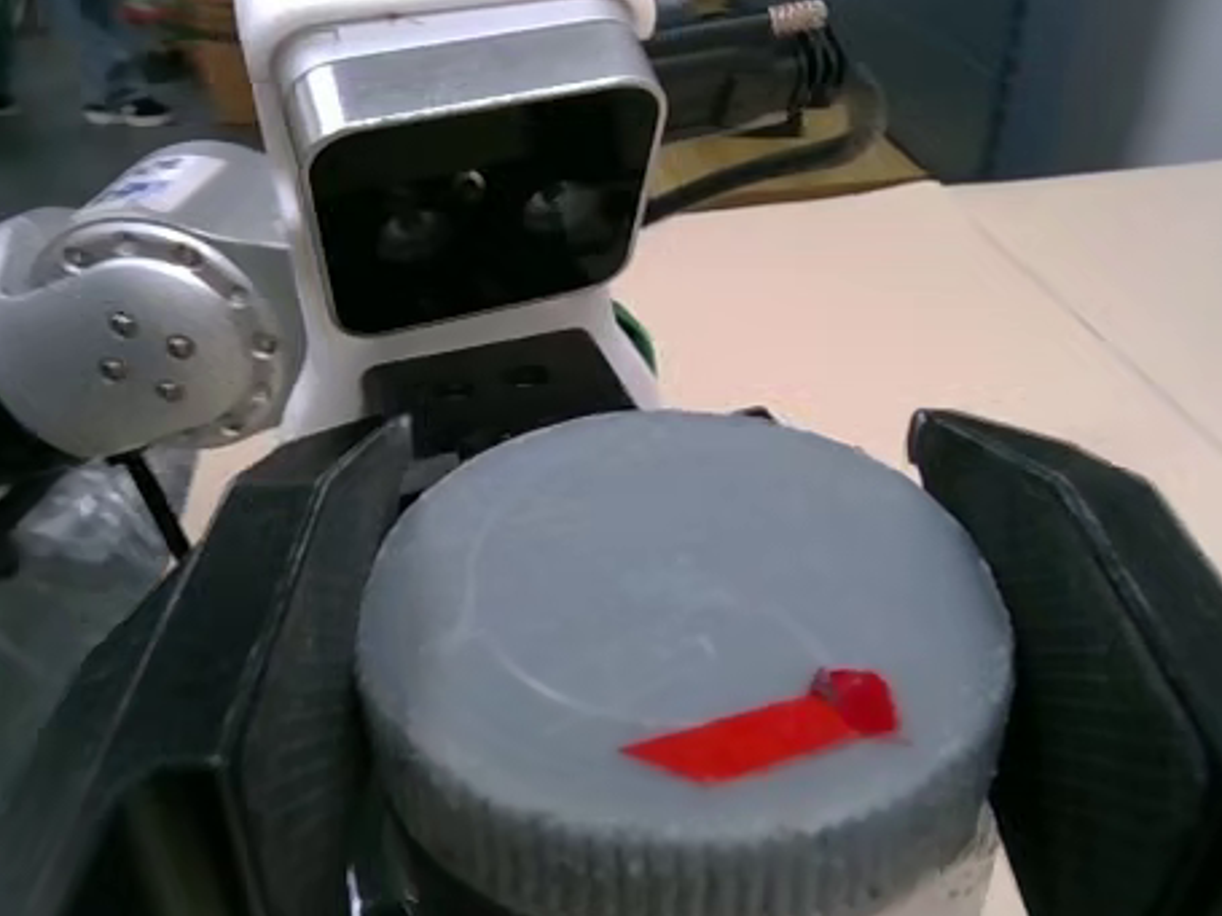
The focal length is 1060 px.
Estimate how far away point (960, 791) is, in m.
0.07
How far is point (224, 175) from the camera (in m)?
0.22
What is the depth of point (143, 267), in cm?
20.2
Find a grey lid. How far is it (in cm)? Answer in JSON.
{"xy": [686, 699], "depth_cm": 6.9}
